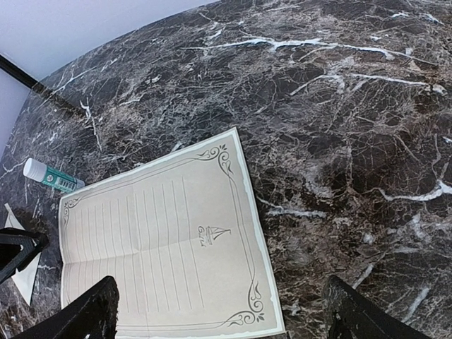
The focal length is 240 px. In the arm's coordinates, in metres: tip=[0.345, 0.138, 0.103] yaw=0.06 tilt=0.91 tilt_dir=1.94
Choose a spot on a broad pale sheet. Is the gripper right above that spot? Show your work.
Broad pale sheet: at (170, 226)
Where the gripper would land: (265, 280)
Offset right in the picture ≈ -0.088 m
Offset up in the picture ≈ 0.049 m
Picture right, in the arm's axes = (cos(yaw), sin(yaw)) = (cos(0.06), sin(0.06)) = (0.998, 0.060)
Picture up, in the arm's axes = (-sin(yaw), cos(yaw)) = (-0.060, 0.998)
Move = offset right * picture right + offset up * picture up = -0.088 * (0.998, 0.060) + 0.049 * (-0.060, 0.998) = (-0.091, 0.044) m
New position = tip + move = (0.345, 0.138) + (-0.091, 0.044) = (0.254, 0.182) m
Distance to move = sqrt((-0.091)^2 + 0.044^2) = 0.101 m
Lined up (within 0.02 m)? 0.101 >= 0.02, so no
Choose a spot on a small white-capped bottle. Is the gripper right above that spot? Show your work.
Small white-capped bottle: at (37, 171)
Where the gripper would land: (265, 280)
Offset right in the picture ≈ -0.240 m
Offset up in the picture ≈ 0.101 m
Picture right, in the arm's axes = (cos(yaw), sin(yaw)) = (cos(0.06), sin(0.06)) = (0.998, 0.060)
Picture up, in the arm's axes = (-sin(yaw), cos(yaw)) = (-0.060, 0.998)
Move = offset right * picture right + offset up * picture up = -0.240 * (0.998, 0.060) + 0.101 * (-0.060, 0.998) = (-0.246, 0.086) m
New position = tip + move = (0.345, 0.138) + (-0.246, 0.086) = (0.099, 0.224) m
Distance to move = sqrt((-0.246)^2 + 0.086^2) = 0.261 m
Lined up (within 0.02 m)? 0.261 >= 0.02, so no
